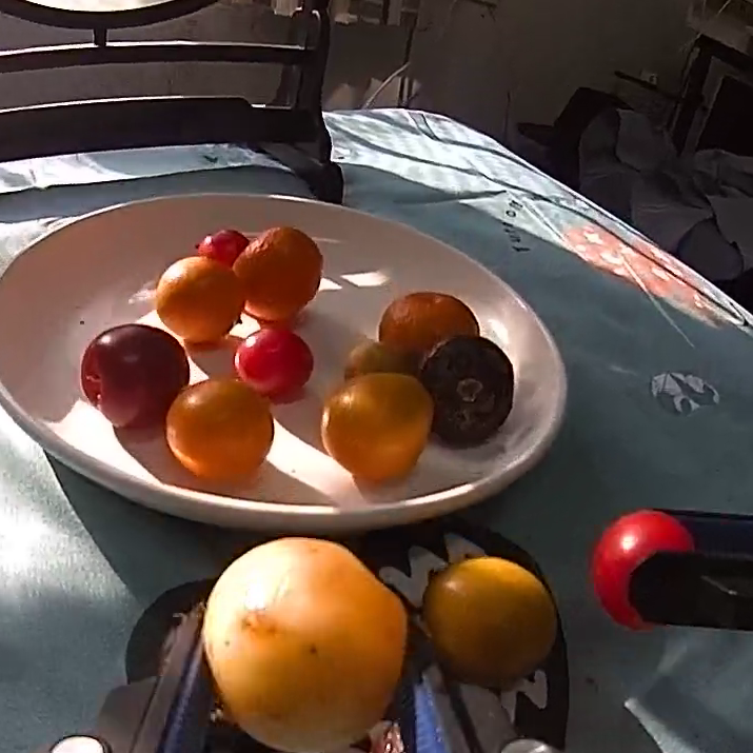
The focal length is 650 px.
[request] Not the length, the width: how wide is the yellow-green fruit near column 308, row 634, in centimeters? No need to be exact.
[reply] I'd put it at 4 centimeters.
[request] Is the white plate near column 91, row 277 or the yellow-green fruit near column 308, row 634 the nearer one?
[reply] The yellow-green fruit is closer.
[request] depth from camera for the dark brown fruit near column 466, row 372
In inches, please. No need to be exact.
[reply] Roughly 10 inches from the viewpoint.
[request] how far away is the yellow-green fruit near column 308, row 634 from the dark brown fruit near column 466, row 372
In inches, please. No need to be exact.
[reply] approx 7 inches
